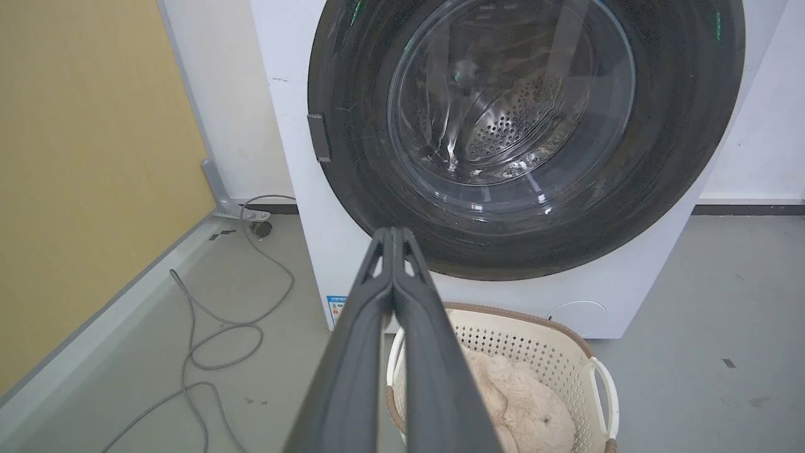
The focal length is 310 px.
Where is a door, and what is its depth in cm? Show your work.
Pixel: (685, 126)
Opposite edges: (312, 140), (719, 140)
Size in pixels = 719 - 312 = 407 px
Physical size: about 48.0 cm
Depth = focal length * physical size / size in pixels = 310 * 48.0 / 407 = 36.6 cm
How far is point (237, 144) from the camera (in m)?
1.00
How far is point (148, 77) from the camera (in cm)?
76.1
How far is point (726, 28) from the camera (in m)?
0.28
